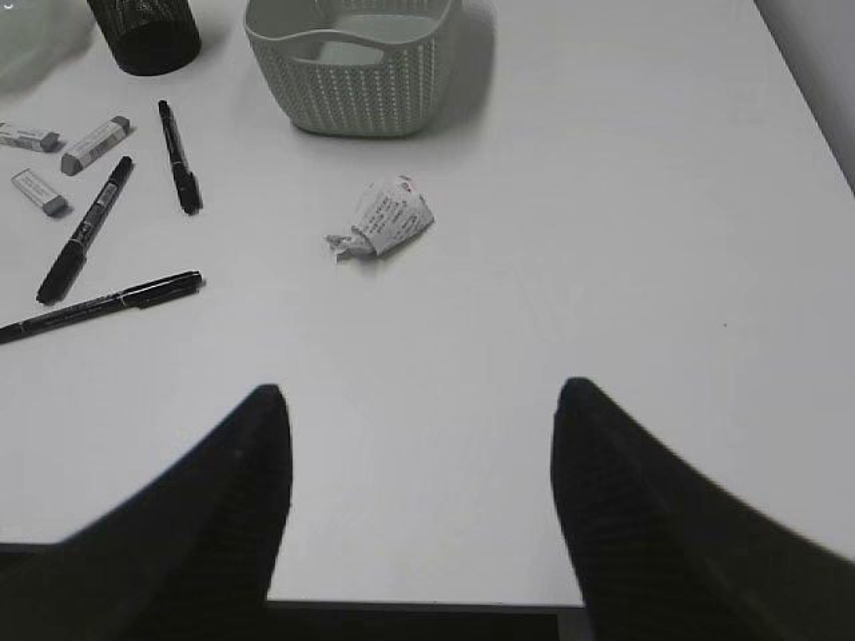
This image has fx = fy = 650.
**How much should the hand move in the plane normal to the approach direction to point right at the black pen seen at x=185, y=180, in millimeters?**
Left: 169 millimeters; down: 50 millimeters

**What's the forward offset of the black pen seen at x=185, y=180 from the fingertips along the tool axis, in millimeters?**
Approx. 382 millimeters

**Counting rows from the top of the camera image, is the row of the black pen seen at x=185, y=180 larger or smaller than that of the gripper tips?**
Smaller

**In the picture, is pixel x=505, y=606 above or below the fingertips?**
Below

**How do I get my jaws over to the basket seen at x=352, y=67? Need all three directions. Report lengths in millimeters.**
Left: 42 millimeters; up: 29 millimeters; forward: 380 millimeters

